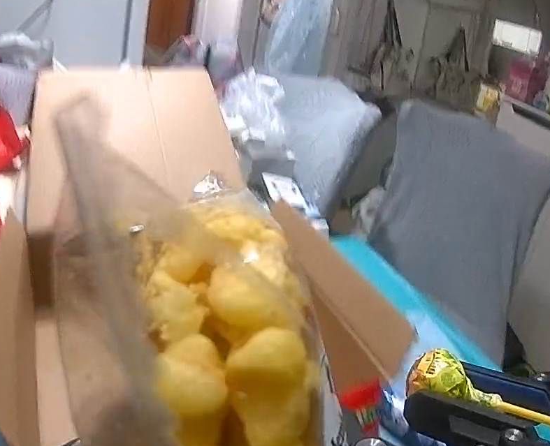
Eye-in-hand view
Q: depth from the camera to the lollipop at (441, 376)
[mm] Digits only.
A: 155
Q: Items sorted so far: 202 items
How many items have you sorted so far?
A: I have sorted 202 items so far.
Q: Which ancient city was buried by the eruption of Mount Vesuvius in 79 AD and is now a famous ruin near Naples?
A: That city was Pompeii.
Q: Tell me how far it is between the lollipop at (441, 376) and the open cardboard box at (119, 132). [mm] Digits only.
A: 409
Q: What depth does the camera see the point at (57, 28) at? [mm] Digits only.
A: 867
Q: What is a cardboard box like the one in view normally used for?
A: It is normally used for packing, storing or shipping things.
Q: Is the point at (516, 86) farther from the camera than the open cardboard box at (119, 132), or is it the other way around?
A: point at (516, 86)
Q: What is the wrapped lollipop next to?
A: The wrapped lollipop is next to the dark gripper parts at the lower right.
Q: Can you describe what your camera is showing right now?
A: I see a clear bag of puffy yellow pieces in front of an open cardboard box, with a wrapped lollipop by dark gripper parts at the lower right and grey chairs in a cluttered room behind.
